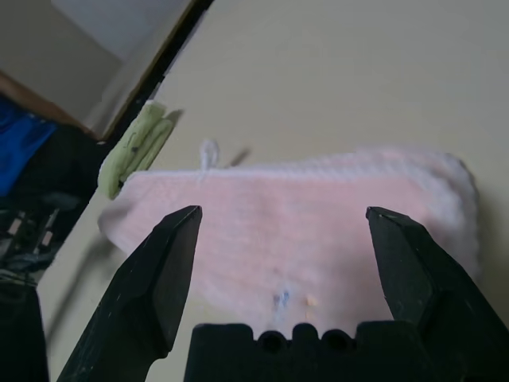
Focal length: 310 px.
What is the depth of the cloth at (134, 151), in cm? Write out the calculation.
Real size ≈ 21.1 cm
Endpoints: (104, 193), (166, 109)
Apparent size = √((166 − 104)² + (193 − 109)²) = 104 px
Distance from the camera = focal length × real size / apparent size = 310 × 21.1 / 104 = 62.9 cm
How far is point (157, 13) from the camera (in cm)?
200.7
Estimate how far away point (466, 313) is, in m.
0.070
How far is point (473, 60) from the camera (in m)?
0.196
